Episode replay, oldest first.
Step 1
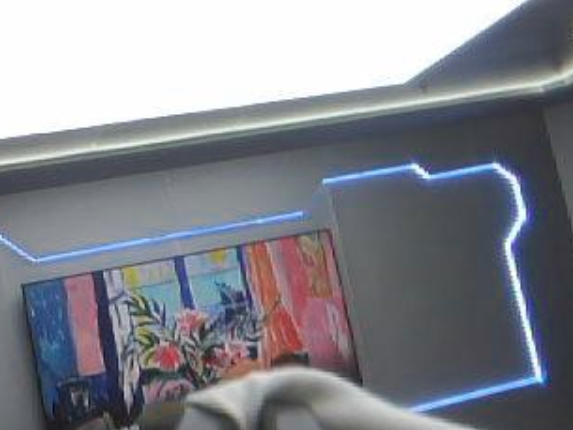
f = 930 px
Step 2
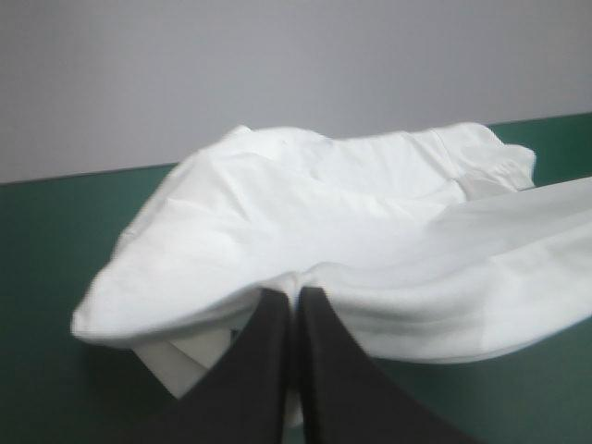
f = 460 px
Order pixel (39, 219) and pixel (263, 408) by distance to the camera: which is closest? Pixel (263, 408).
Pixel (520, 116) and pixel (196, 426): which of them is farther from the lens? Pixel (520, 116).
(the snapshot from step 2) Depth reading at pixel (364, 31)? Approximately 0.65 m.
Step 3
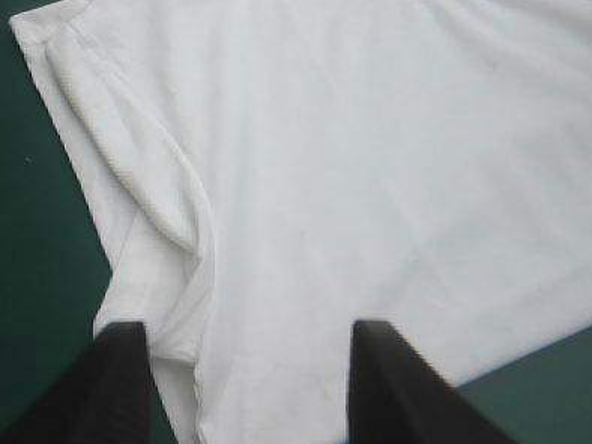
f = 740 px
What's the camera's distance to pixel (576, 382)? Approximately 0.42 m.
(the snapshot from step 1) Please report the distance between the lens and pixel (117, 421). Approximately 4.04 m.
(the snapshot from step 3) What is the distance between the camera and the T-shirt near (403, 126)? Approximately 0.46 m.
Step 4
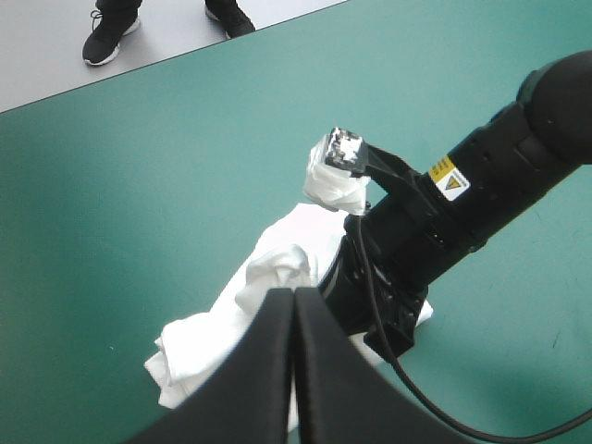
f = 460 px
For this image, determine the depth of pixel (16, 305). Approximately 0.45 m.
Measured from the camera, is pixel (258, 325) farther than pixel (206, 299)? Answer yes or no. No.
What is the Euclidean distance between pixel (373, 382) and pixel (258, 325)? Approximately 0.03 m.
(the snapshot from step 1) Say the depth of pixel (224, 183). Approximately 4.49 m.
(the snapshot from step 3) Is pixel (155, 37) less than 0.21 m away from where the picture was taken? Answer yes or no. No.
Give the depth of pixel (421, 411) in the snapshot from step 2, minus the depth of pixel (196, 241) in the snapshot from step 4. -0.43 m.
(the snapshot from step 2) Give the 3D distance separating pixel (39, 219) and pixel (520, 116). Approximately 0.69 m.
